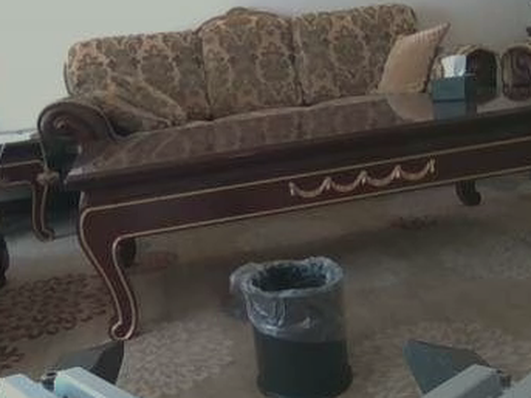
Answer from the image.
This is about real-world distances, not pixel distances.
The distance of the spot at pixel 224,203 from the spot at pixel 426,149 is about 0.63 m.
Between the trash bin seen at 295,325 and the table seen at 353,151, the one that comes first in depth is the trash bin.
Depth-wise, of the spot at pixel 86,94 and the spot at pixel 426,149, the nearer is the spot at pixel 426,149.
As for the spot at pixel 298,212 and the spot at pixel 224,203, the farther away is the spot at pixel 298,212.
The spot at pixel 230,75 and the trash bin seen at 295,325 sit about 2.39 m from each other.
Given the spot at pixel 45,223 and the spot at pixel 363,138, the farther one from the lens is the spot at pixel 45,223.
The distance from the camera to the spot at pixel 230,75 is 3.48 m.
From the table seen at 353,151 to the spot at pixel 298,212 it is 1.08 m.
